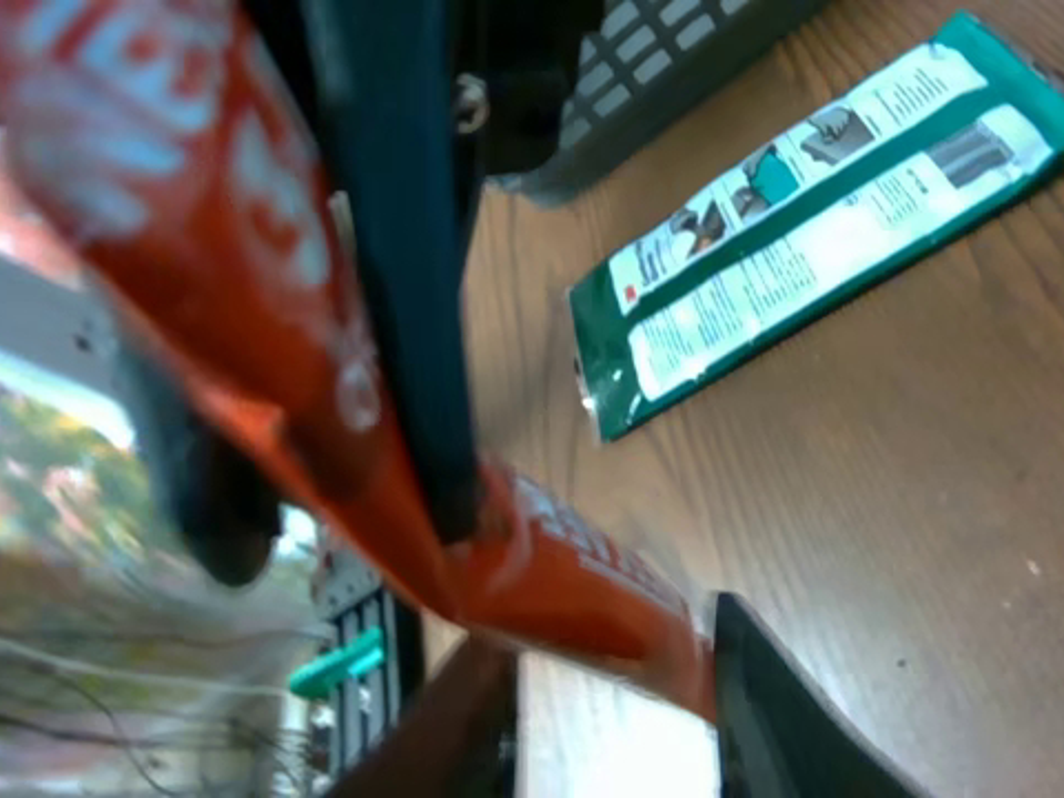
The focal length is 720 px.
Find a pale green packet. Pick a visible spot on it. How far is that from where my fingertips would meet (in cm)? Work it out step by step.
Where the fingertips would meet: pixel (601, 659), depth ≈ 9.5 cm
Pale green packet: pixel (903, 165), depth ≈ 38.2 cm
Forward = object depth - fingertip depth = 38.2 - 9.5 = 28.7 cm
Right of the fingertips ≈ 16.0 cm
Down from the fingertips ≈ -15.8 cm
Total distance = sqrt(forward^2 + right^2 + down^2) = sqrt(28.7^2 + 16.0^2 + (-15.8)^2) = 36.5 cm
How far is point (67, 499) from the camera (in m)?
1.291
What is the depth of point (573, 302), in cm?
50.9
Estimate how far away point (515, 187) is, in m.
0.558
